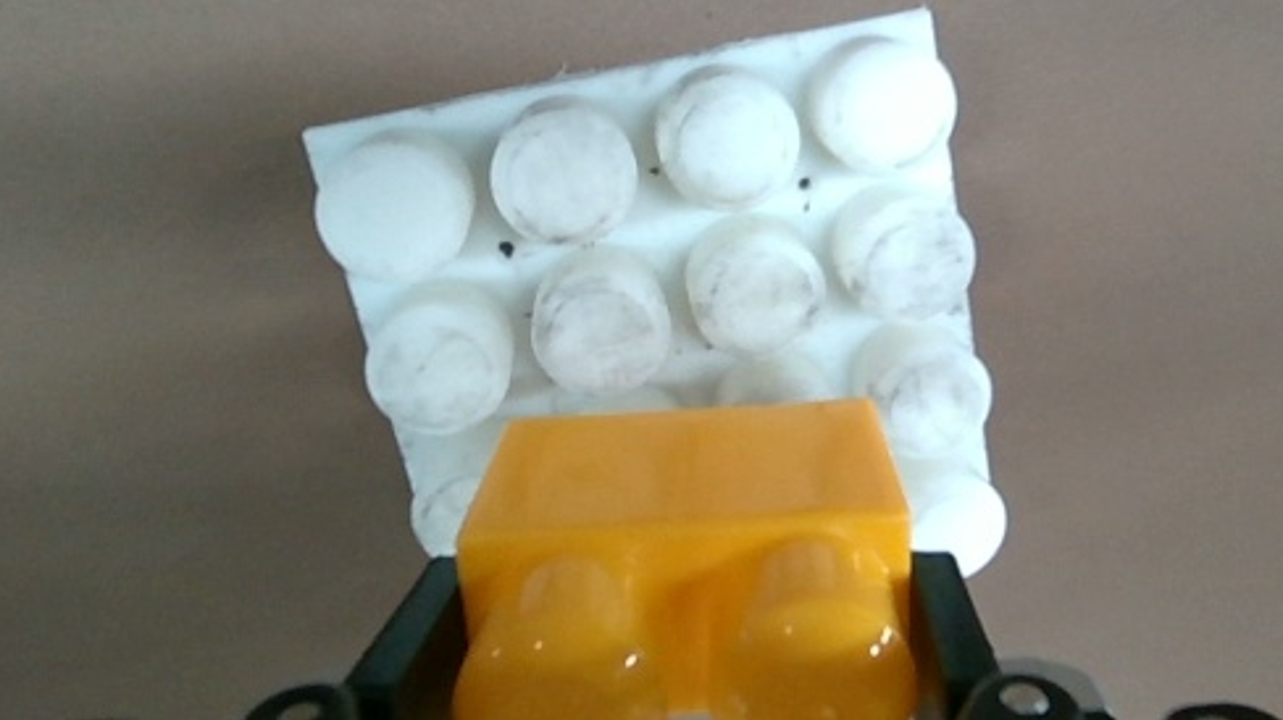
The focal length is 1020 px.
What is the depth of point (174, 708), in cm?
22.0
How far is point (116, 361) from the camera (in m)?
0.199
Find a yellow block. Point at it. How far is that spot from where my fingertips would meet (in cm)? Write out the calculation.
Where the fingertips would meet: at (696, 596), depth ≈ 16.4 cm
Yellow block: at (679, 608), depth ≈ 13.7 cm
Ahead = object depth − fingertip depth = 13.7 − 16.4 = -2.7 cm
Right of the fingertips ≈ -0.1 cm
Down from the fingertips ≈ -0.9 cm
Straight-line distance = √(ahead² + right² + down²) = √((-2.7)² + (-0.1)² + (-0.9)²) = 2.8 cm
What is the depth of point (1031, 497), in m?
0.246
